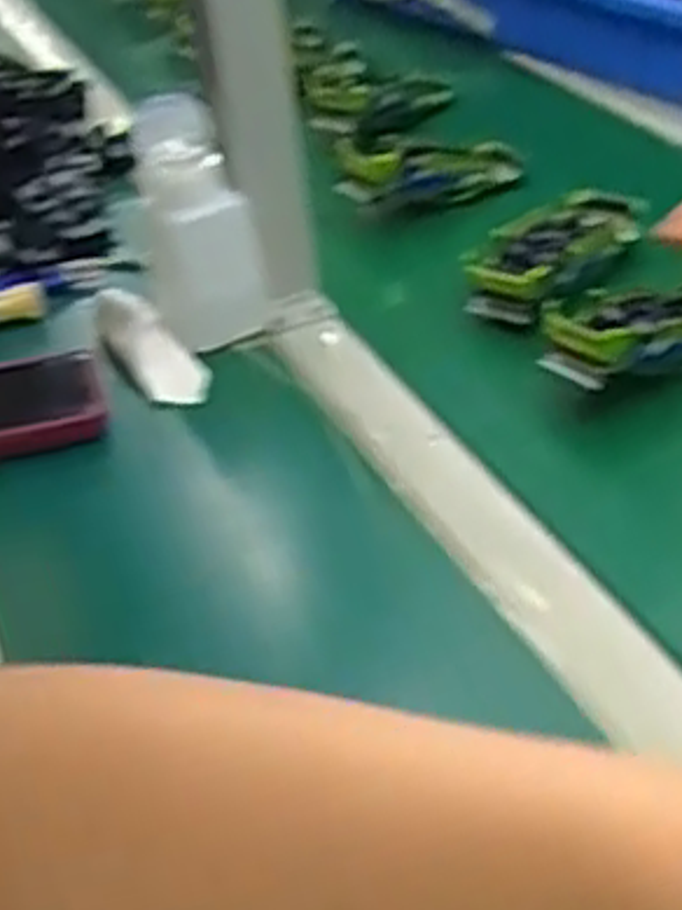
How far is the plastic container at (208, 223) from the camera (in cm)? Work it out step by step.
Edge pixels: (177, 93), (220, 349)
Actual size ≈ 15.4 cm
Size in the image = √((220 − 177)² + (349 − 93)²) = 260 px
Focal length ≈ 1340 px
Distance = focal length × actual size / size in the image = 1340 × 15.4 / 260 = 79.4 cm
